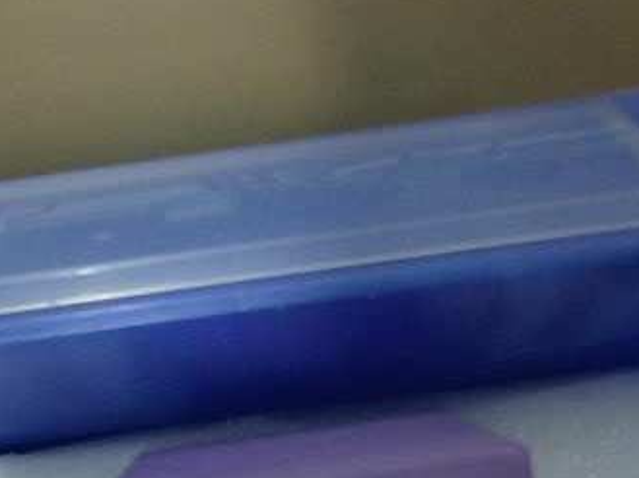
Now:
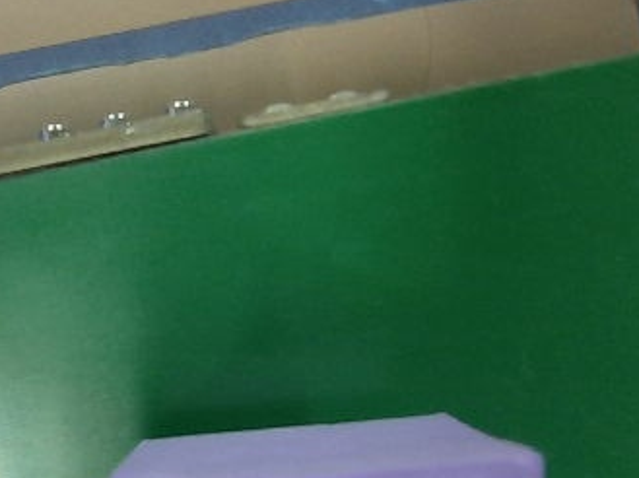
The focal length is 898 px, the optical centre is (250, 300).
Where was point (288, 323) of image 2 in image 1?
out of view
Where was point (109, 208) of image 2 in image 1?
out of view
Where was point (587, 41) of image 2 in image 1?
out of view
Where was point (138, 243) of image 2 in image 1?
out of view
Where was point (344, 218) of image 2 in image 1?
out of view
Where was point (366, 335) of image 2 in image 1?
out of view
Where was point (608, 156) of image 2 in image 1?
out of view
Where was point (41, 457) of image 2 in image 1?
out of view
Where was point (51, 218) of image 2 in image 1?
out of view
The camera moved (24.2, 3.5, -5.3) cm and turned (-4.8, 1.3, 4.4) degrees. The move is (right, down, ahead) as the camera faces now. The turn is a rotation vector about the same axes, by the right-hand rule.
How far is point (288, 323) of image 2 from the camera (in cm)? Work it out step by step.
In image 1: out of view, so can't triangulate
Estimated depth ≈ 18.9 cm
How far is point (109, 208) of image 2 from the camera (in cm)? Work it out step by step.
In image 1: out of view, so can't triangulate
Estimated depth ≈ 18.8 cm
